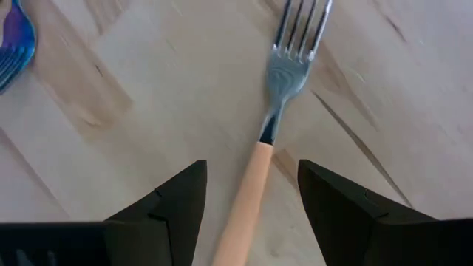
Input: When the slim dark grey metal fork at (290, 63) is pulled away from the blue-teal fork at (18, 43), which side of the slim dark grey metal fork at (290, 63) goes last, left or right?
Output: left
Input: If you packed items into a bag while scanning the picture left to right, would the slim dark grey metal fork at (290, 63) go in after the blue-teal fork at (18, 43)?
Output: yes
